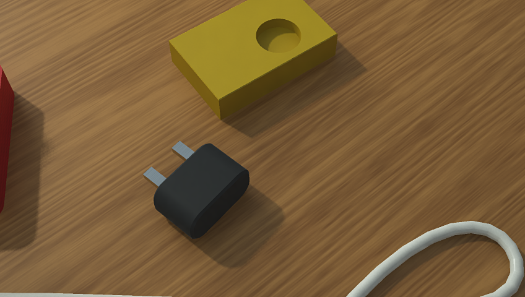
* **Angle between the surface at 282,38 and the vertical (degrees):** 90
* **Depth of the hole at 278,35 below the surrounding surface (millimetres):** 8
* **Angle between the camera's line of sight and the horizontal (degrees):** 57
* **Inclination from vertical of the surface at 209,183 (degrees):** 90
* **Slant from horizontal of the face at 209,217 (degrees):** 90
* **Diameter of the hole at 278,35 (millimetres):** 27
